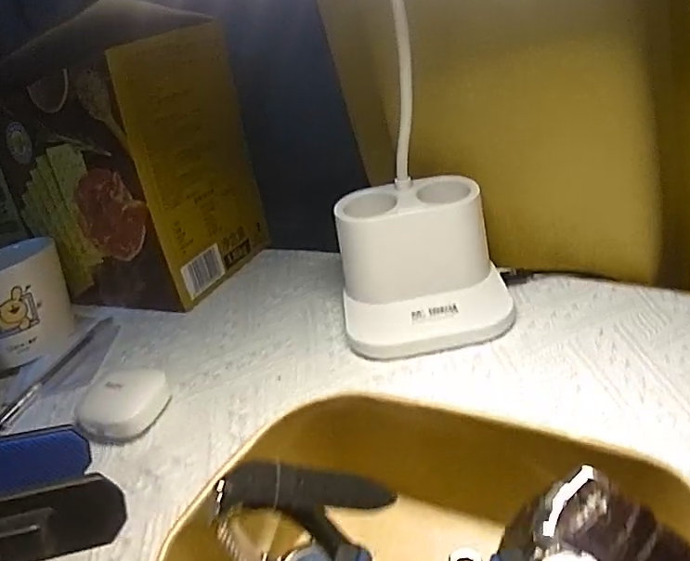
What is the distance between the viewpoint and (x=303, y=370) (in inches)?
13.14

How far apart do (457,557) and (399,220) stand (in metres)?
0.200

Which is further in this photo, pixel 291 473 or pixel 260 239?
pixel 260 239

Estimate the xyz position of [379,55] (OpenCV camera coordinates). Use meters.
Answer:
(0.018, -0.149, 0.352)

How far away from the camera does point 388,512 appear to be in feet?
0.708

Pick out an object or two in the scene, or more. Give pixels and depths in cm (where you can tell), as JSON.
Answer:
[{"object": "white earbud case", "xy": [124, 401], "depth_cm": 30.8}, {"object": "dark metal-band watch", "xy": [612, 545]}, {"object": "tan bowl", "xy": [417, 434], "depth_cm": 20.4}, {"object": "white desk lamp", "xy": [422, 276], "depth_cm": 34.9}, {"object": "black-strap watch", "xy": [305, 489], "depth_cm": 15.5}]

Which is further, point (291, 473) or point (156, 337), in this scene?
point (156, 337)

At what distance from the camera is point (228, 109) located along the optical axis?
452 mm

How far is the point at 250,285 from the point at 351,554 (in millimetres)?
358

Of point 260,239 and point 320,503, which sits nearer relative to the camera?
point 320,503

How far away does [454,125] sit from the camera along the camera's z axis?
0.360m

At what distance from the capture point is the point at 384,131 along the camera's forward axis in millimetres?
426

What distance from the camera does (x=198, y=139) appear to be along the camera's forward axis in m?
0.427

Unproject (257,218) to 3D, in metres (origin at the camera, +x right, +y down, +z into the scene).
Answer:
(-0.077, -0.056, 0.499)

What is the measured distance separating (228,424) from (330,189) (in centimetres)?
24.7

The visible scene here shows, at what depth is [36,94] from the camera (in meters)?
0.386

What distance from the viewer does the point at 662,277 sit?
34.9 centimetres

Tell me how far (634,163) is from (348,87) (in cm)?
21.9
